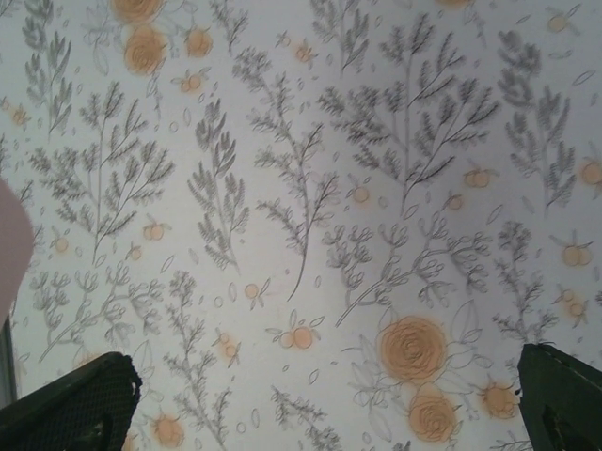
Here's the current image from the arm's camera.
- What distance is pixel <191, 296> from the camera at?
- 10.2 inches
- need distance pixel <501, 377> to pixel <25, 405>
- 9.0 inches
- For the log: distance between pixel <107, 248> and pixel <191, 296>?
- 2.6 inches
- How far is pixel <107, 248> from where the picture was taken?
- 10.7 inches
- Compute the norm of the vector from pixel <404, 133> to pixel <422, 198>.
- 1.6 inches
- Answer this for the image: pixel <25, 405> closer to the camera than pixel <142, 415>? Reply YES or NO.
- YES
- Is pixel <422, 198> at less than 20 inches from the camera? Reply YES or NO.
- YES
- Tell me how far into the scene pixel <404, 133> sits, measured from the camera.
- 9.4 inches
